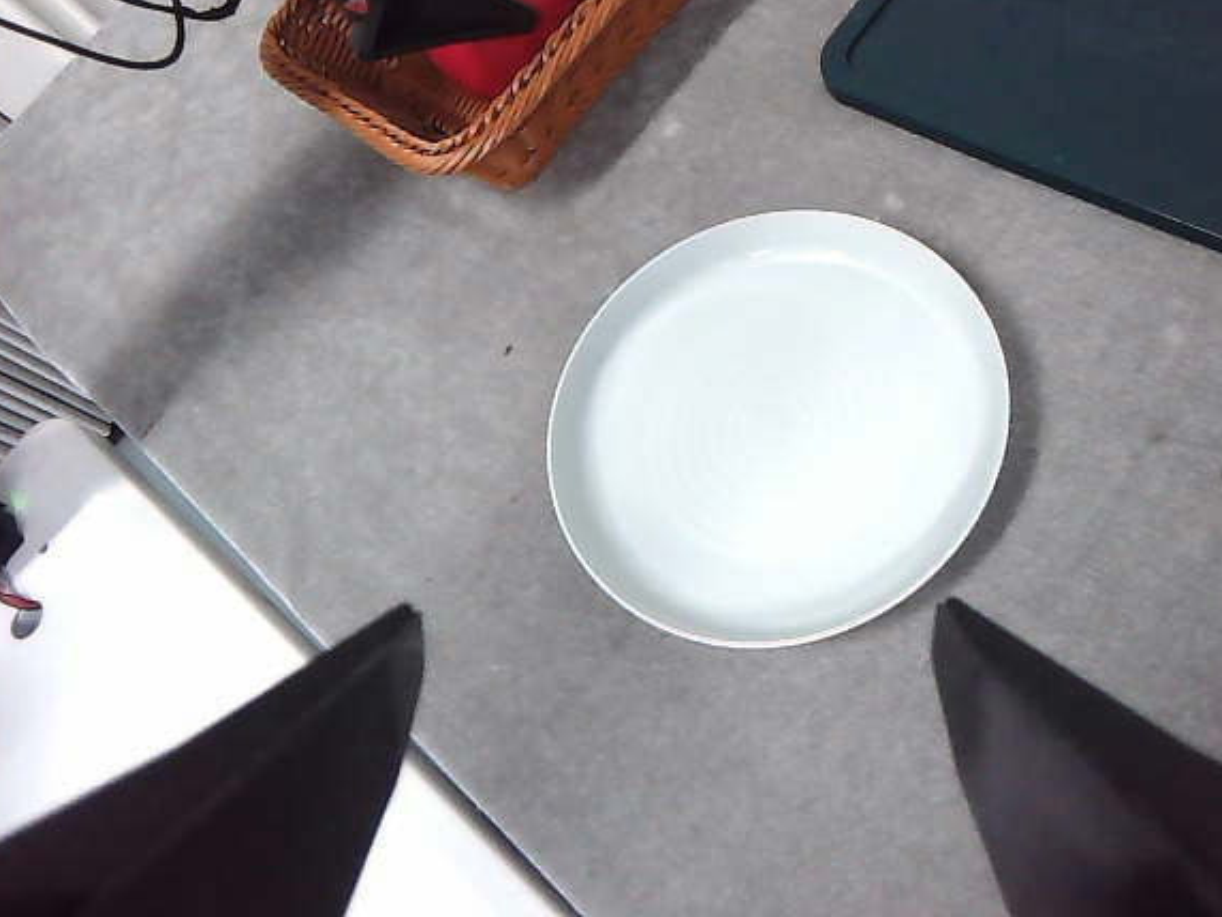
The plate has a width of 0.184 m.
